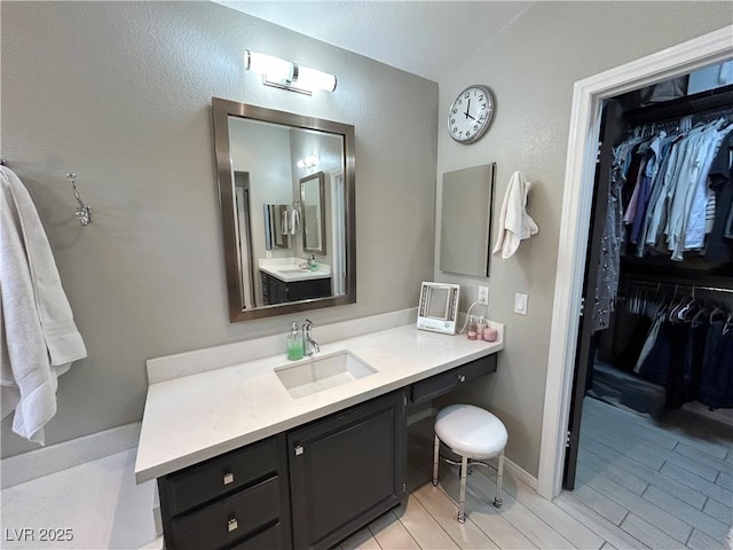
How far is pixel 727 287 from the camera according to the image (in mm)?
2262

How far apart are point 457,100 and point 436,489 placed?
8.12 feet

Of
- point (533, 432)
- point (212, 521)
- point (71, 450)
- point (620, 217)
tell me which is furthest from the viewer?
point (620, 217)

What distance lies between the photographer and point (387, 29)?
5.42 feet

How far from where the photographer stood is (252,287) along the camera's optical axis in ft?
5.34

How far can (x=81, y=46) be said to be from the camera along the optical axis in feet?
3.88

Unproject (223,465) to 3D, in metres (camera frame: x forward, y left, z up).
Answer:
(1.07, 0.50, -0.67)

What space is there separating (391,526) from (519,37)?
2724 mm

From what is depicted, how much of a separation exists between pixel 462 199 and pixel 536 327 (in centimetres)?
93

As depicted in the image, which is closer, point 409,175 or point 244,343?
point 244,343

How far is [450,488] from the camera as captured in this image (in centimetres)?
185

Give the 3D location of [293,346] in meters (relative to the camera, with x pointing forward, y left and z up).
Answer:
(1.68, 0.40, -0.40)

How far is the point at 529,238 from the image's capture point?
173cm

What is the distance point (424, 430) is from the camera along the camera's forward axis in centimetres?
241

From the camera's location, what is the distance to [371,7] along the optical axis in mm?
1505

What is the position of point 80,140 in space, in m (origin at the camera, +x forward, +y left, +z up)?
(1.21, 1.13, 0.53)

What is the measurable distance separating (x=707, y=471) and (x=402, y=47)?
3271 mm

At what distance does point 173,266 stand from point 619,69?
2.18 m

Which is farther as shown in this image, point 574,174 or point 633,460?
point 633,460

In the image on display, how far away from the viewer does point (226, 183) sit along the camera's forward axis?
1.49 metres

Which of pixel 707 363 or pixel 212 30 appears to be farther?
pixel 707 363

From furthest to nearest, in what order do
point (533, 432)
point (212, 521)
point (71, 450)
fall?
point (533, 432) → point (71, 450) → point (212, 521)

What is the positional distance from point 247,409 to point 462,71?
7.54 ft
